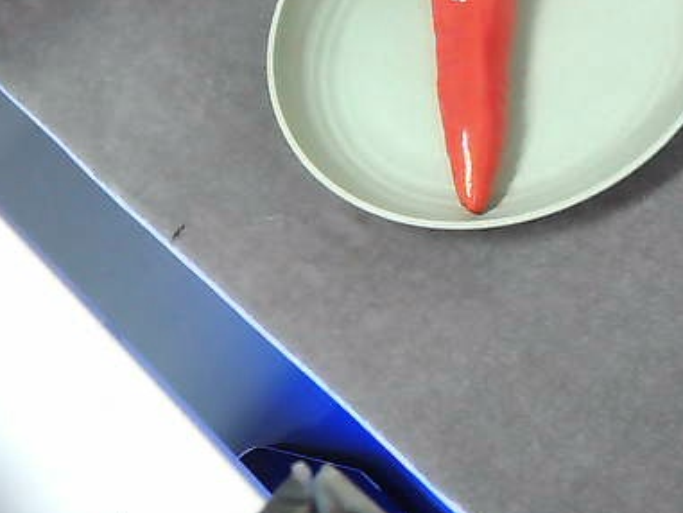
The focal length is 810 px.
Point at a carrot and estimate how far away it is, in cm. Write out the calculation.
Position in the image: (474, 42)
Edges: (436, 61), (510, 61)
Size in pixels = 510 - 436 = 74 px
True size: about 3.1 cm
Depth = focal length * true size / size in pixels = 810 * 3.1 / 74 = 33.9 cm
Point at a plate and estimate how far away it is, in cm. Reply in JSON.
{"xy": [624, 70], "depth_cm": 34.6}
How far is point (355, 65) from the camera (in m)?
0.393
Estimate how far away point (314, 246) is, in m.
0.373
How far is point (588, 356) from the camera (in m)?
0.321
